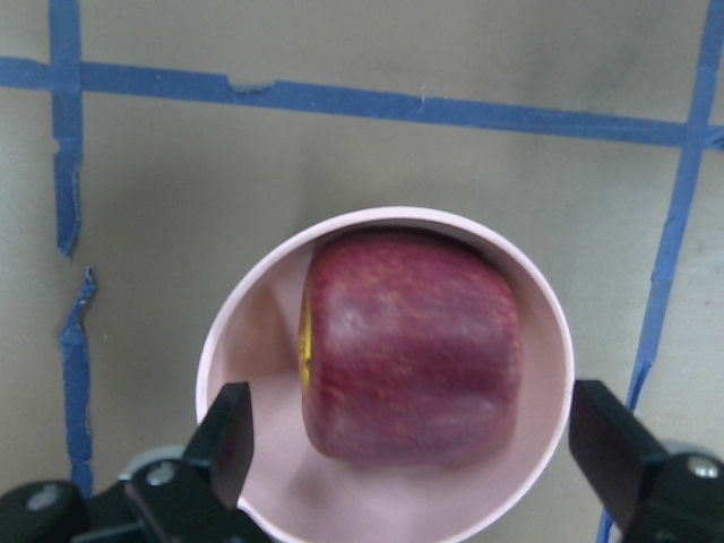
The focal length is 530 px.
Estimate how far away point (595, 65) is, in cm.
21.0
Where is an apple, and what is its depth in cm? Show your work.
Location: (411, 351)
Edges: (410, 229), (410, 465)
Size in the image = 465 − 229 = 236 px
Real size ≈ 8.1 cm
Distance = focal length × real size ÷ size in the image = 530 × 8.1 ÷ 236 = 18.2 cm
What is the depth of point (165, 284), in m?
0.203
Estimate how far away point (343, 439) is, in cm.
16.9
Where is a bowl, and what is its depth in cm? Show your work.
Location: (306, 497)
Edges: (198, 375), (572, 375)
Size in the image = 572 − 198 = 374 px
Real size ≈ 13.3 cm
Distance = focal length × real size ÷ size in the image = 530 × 13.3 ÷ 374 = 18.8 cm
